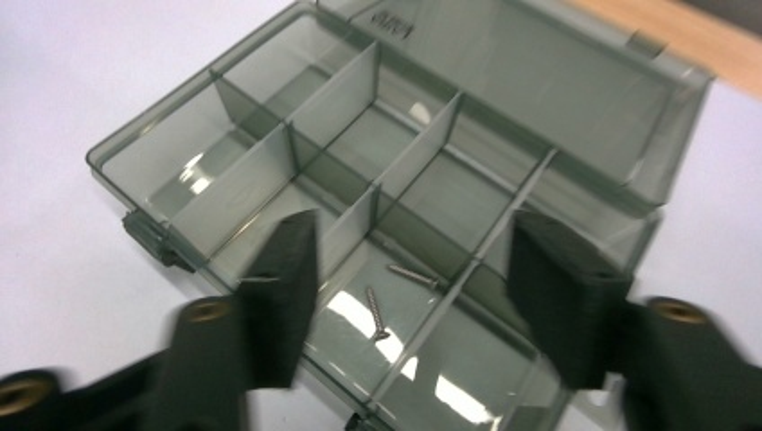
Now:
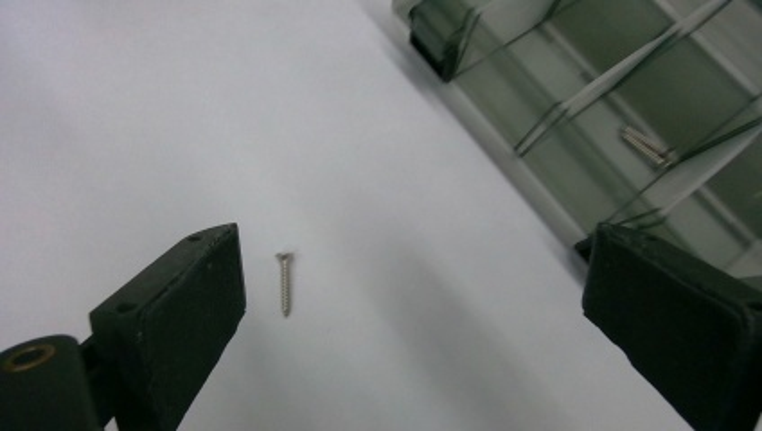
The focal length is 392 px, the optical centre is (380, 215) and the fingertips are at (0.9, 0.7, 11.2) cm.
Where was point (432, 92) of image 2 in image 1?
[183, 279]
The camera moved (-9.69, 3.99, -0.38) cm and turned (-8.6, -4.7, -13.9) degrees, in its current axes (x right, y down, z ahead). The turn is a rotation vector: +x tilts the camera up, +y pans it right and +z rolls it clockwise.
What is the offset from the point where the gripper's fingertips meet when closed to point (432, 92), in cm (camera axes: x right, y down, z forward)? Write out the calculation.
Match in image 1: (183, 279)
Lens distortion: small
With the camera's turn undone = (183, 279) rotated by (8.6, 4.7, 13.9) degrees = (220, 176)
Parallax in x = 220 − 432 = -212 px
Pixels from centre = 220 − 380 = -160 px
Depth = (focal length × move right − pixels from centre × move ahead) ÷ parallax = (392 × (-9.69) − (-160) × (-0.38)) ÷ (-212) = (-3798.48 − 60.8) ÷ (-212) = -3859.28 ÷ (-212) = 18.2 cm
Right of the camera = (x − centre x) × depth ÷ focal length = (432 − 380) × 18.2 ÷ 392 = 2.4 cm
Down from the camera = (y − centre y) × depth ÷ focal length = (92 − 215) × 18.2 ÷ 392 = -5.7 cm
From the fingertips = (right, down, depth) − fingertips = (2.4, -5.7, 18.2) − (0.9, 0.7, 11.2) = (1.5, -6.4, 7.0) cm
If I closed now, would that point be between the fingertips? no
